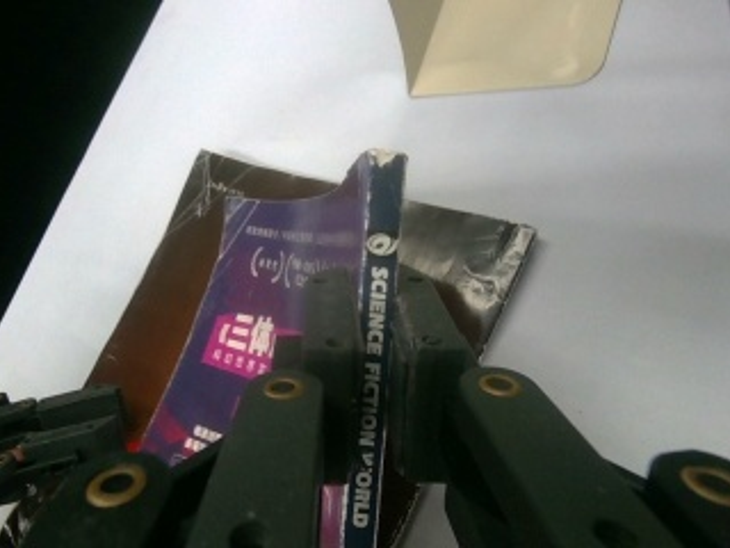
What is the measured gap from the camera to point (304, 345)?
0.253 feet

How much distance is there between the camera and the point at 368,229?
0.091 m

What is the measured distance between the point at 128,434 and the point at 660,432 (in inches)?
9.34

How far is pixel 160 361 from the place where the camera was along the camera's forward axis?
0.262 metres

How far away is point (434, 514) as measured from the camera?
169 millimetres

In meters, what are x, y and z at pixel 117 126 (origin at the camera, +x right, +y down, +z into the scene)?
(-0.212, -0.126, 0.405)

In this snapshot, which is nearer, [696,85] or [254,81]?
[696,85]

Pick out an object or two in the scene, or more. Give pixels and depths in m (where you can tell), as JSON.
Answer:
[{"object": "white table", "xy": [635, 318], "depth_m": 0.165}, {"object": "purple magazine", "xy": [293, 309]}, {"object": "brown magazine", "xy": [457, 245], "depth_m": 0.202}]

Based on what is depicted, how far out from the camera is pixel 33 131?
88.2 centimetres

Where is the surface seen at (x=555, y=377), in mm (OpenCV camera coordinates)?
(62, 34, 170)

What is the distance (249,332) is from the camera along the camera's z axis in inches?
8.72

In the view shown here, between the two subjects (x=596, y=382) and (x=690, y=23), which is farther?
(x=690, y=23)

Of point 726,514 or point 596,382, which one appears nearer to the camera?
point 726,514

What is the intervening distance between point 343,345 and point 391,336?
0.015m

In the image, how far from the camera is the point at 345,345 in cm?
7.8

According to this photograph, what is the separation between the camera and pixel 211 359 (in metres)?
0.230

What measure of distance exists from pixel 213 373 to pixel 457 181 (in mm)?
140

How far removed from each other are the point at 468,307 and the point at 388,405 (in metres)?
0.107
